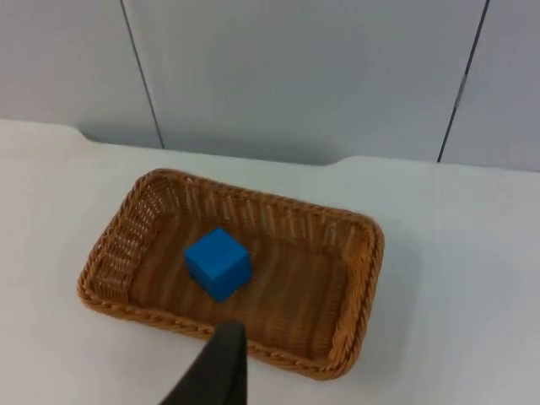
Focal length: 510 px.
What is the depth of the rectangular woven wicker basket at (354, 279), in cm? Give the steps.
True size ≈ 30.3 cm
Edges: (107, 225), (371, 307)
Size in the image = √((371 − 107)² + (307 − 225)²) = 276 px
Distance = focal length × true size / size in the image = 510 × 30.3 / 276 = 56.0 cm
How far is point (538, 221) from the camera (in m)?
0.640
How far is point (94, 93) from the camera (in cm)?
73.0
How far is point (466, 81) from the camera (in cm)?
60.4
